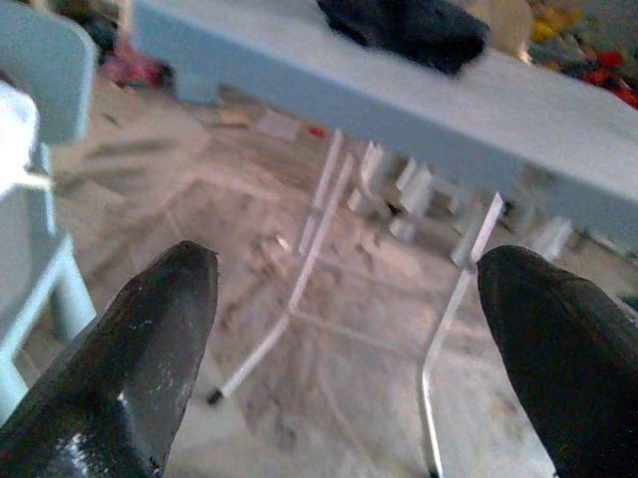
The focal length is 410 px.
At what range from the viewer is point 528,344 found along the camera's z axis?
8.0 centimetres

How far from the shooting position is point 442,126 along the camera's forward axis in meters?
0.32

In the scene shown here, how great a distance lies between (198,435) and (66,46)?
27.22 inches

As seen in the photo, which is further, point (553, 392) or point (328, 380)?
point (328, 380)

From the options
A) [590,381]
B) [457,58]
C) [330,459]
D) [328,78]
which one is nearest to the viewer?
[590,381]

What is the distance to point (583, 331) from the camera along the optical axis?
6.6 centimetres

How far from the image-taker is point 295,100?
0.33m

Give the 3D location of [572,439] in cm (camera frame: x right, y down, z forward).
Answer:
(4.2, 3.5, 6.9)

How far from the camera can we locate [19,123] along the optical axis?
363 millimetres

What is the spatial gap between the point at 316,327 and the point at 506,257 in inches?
38.32

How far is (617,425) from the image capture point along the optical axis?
6.0cm

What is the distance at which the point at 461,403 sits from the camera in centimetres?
99.2

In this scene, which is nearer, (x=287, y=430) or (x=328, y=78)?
(x=328, y=78)

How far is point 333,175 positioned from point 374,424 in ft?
1.79

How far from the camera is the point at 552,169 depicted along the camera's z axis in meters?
0.32

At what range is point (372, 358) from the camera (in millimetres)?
1009

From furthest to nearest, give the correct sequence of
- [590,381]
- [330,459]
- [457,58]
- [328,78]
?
[330,459] > [457,58] > [328,78] > [590,381]

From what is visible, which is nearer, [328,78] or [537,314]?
[537,314]

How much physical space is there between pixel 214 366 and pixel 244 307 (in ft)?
0.59

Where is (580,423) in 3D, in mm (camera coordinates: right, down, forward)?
(43, 31, 67)

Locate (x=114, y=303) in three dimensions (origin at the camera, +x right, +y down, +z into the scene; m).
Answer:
(-0.035, 0.012, 0.070)

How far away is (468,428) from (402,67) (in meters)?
0.85

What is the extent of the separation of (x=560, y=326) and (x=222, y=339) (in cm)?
93.4
